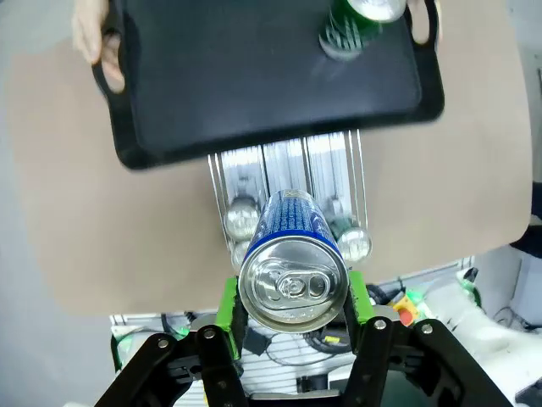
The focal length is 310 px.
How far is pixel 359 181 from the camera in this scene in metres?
0.534

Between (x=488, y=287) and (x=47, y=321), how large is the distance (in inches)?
117.83

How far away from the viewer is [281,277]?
13.7cm

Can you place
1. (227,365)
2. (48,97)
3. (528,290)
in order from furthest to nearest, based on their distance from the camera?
(528,290), (48,97), (227,365)

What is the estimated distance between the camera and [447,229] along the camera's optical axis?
0.560 meters

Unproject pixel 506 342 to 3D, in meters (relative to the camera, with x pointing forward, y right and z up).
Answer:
(0.459, 0.494, -0.280)

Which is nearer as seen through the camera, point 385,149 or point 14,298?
point 385,149

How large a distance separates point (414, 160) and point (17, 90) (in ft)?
2.798

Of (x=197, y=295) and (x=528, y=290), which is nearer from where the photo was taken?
(x=197, y=295)

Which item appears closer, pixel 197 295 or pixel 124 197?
pixel 124 197

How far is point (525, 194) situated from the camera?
1.791 ft

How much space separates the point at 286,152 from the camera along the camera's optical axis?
515 millimetres

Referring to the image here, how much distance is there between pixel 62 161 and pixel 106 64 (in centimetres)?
32.2

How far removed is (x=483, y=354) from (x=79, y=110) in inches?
37.60

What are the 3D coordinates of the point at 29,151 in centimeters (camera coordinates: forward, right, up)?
(51.0, -52.2, 12.2)

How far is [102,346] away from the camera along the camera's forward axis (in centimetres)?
164.7

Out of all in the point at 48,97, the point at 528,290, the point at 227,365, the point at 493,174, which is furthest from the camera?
the point at 528,290

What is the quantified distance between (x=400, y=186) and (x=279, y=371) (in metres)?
0.618

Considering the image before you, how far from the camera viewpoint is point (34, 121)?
0.496 m

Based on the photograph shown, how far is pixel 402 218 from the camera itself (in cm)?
55.2

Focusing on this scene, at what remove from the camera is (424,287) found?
74.7 cm

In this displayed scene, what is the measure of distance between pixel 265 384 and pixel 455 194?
73.2 centimetres

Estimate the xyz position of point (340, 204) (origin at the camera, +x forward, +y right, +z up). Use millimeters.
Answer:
(514, 118, 5)
